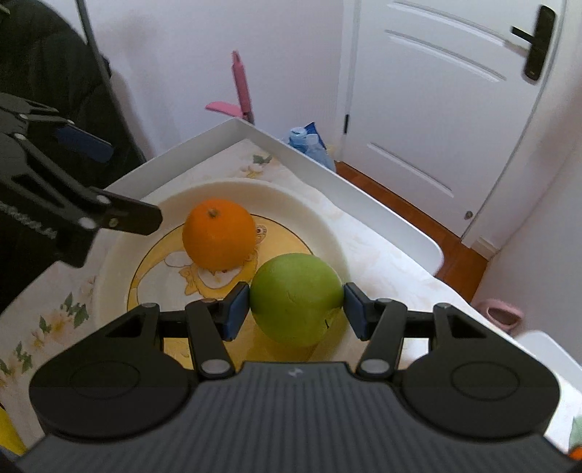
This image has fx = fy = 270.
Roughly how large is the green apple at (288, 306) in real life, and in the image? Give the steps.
Real span ~ 4.7 cm
Endpoints: (269, 337), (319, 258)
Span in the image = sqrt((319 - 269)**2 + (337 - 258)**2) = 93 px
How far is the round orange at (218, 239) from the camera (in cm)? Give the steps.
Real span ~ 5.4 cm
Endpoints: (218, 198), (218, 270)
Span in the image = 270 - 198 = 72 px
Depth = focal length * real span / span in the image = 270 * 5.4 / 72 = 20.2 cm
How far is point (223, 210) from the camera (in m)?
0.195
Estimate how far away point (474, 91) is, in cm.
72.0
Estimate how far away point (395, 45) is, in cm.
83.1
